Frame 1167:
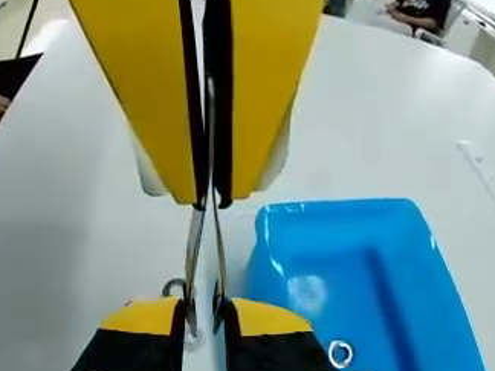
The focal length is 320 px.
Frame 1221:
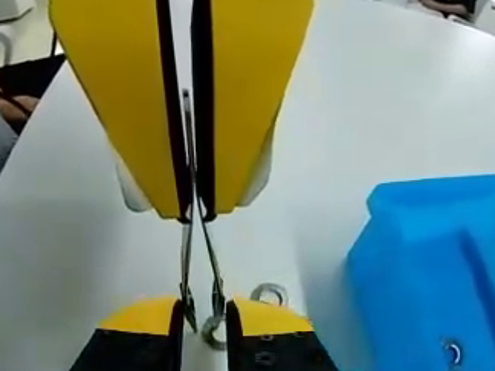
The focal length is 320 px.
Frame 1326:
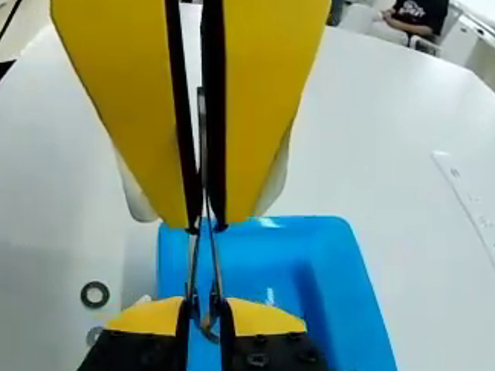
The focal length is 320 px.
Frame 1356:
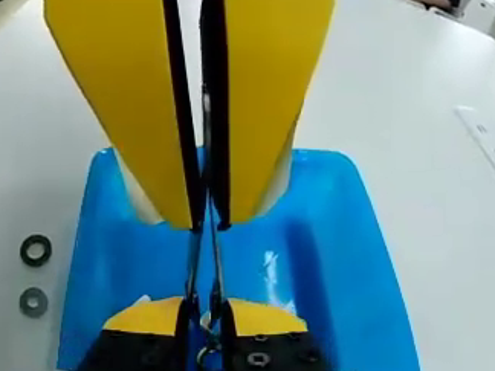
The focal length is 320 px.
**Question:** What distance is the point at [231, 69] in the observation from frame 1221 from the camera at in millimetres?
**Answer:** The point at [231, 69] in the observation from frame 1221 is at a depth of 55 mm.

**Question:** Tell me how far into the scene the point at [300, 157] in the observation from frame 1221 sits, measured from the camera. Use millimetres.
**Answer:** The image puts the point at [300, 157] in the observation from frame 1221 at a depth of 227 mm.

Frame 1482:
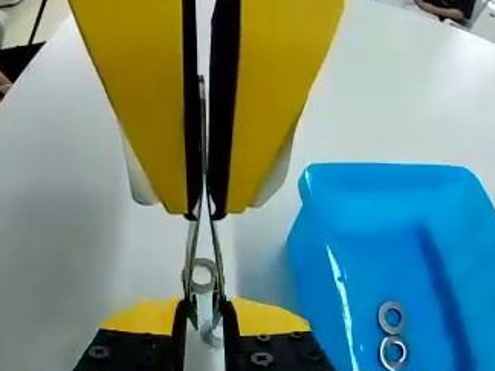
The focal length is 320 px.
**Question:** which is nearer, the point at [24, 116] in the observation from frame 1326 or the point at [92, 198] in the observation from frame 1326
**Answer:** Weighing the point at [24, 116] in the observation from frame 1326 against the point at [92, 198] in the observation from frame 1326 for camera distance, the nearer is the point at [92, 198] in the observation from frame 1326.

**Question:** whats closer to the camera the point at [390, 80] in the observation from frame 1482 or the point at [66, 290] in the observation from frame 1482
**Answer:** Of the point at [390, 80] in the observation from frame 1482 and the point at [66, 290] in the observation from frame 1482, the shallower in depth is the point at [66, 290] in the observation from frame 1482.

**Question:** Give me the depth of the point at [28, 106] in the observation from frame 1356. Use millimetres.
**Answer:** The point at [28, 106] in the observation from frame 1356 lies at roughly 212 mm from the camera.

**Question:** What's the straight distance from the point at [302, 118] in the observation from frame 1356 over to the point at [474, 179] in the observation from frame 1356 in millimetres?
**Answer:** A straight line from the point at [302, 118] in the observation from frame 1356 to the point at [474, 179] in the observation from frame 1356 would be 177 mm long.

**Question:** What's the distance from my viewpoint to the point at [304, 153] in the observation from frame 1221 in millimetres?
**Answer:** The point at [304, 153] in the observation from frame 1221 sits 231 mm from the camera.

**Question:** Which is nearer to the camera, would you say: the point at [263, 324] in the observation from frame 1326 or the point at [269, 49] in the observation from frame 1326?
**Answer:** From the camera's viewpoint, the closer of the point at [263, 324] in the observation from frame 1326 and the point at [269, 49] in the observation from frame 1326 is the point at [269, 49] in the observation from frame 1326.

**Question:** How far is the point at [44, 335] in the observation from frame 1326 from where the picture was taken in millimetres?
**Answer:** The distance from the camera to the point at [44, 335] in the observation from frame 1326 is 155 mm.

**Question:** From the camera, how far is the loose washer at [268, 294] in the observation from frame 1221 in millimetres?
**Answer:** The loose washer at [268, 294] in the observation from frame 1221 has a depth from the camera of 157 mm.

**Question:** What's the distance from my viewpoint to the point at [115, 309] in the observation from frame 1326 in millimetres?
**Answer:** From where the picture was taken, the point at [115, 309] in the observation from frame 1326 is about 182 mm away.

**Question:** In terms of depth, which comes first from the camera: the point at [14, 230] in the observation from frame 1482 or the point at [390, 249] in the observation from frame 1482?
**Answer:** Of the point at [390, 249] in the observation from frame 1482 and the point at [14, 230] in the observation from frame 1482, the one nearer the lens is the point at [14, 230] in the observation from frame 1482.

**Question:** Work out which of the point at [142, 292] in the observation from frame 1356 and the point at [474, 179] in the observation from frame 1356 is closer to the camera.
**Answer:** In the comparison between the point at [142, 292] in the observation from frame 1356 and the point at [474, 179] in the observation from frame 1356, the closer to the camera is the point at [142, 292] in the observation from frame 1356.

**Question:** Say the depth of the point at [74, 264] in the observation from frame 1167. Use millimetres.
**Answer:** Seen from the camera, the point at [74, 264] in the observation from frame 1167 lies at a depth of 182 mm.

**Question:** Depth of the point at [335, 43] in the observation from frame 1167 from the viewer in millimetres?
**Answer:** The distance between the camera and the point at [335, 43] in the observation from frame 1167 comes out to 543 mm.

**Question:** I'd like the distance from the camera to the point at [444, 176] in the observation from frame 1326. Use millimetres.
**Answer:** Relative to the camera, the point at [444, 176] in the observation from frame 1326 sits at a depth of 370 mm.

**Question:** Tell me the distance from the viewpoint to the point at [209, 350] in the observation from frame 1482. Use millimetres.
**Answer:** The depth at the point at [209, 350] in the observation from frame 1482 is 133 mm.

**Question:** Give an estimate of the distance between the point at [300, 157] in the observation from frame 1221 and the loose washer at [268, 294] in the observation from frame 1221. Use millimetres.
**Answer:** The estimated distance from the loose washer at [268, 294] in the observation from frame 1221 to the point at [300, 157] in the observation from frame 1221 is 105 mm.

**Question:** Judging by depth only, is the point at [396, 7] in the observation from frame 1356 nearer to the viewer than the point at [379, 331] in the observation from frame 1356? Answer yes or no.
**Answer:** no

